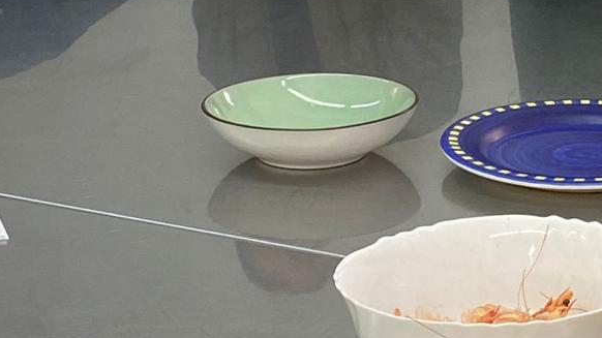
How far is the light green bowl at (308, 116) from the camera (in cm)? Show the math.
Edge pixels: (201, 108), (416, 108)
Actual size: about 22.9 cm
Size in the image = 416 - 201 = 215 px
Focal length: about 1740 px
Distance from the camera = focal length * actual size / size in the image = 1740 * 22.9 / 215 = 185.3 cm
